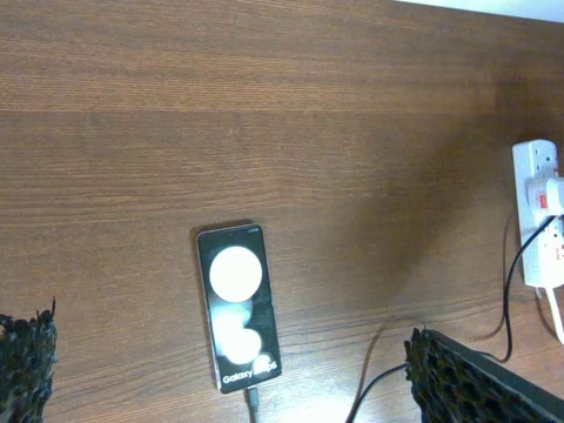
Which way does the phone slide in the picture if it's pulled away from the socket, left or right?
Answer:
left
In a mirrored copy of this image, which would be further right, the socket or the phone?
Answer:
the phone
